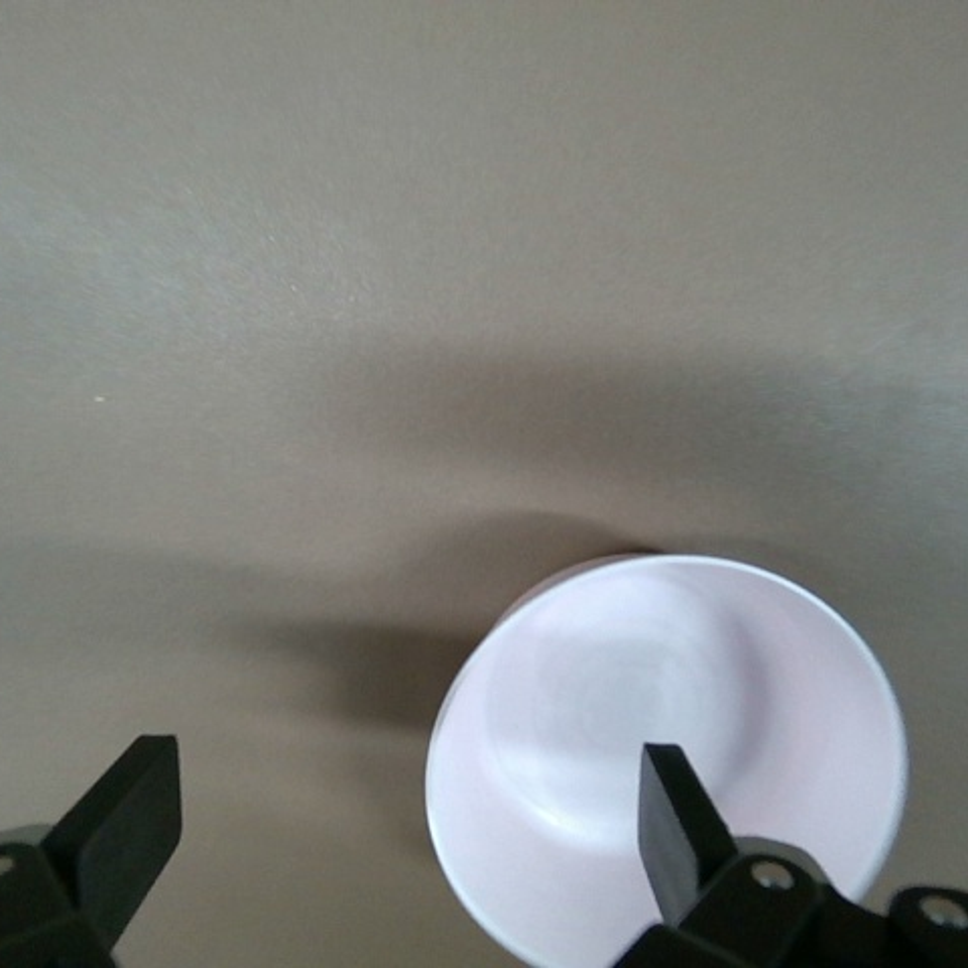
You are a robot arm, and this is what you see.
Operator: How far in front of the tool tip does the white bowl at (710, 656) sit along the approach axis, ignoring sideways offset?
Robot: 5.8 cm
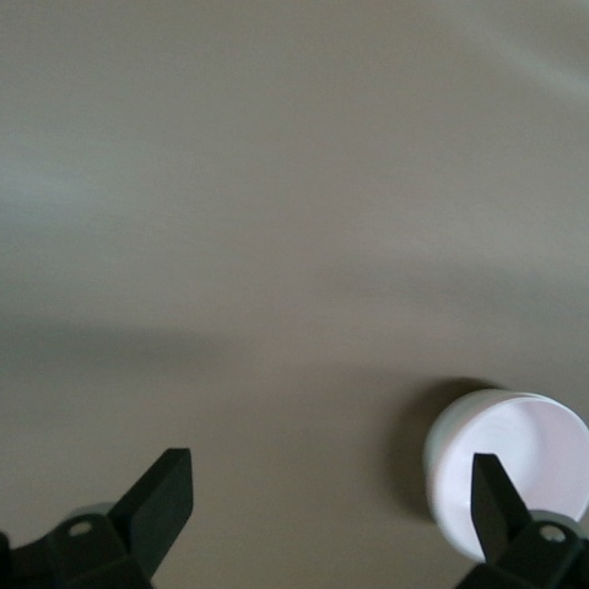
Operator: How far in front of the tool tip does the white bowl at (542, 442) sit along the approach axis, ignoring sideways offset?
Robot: 17.6 cm
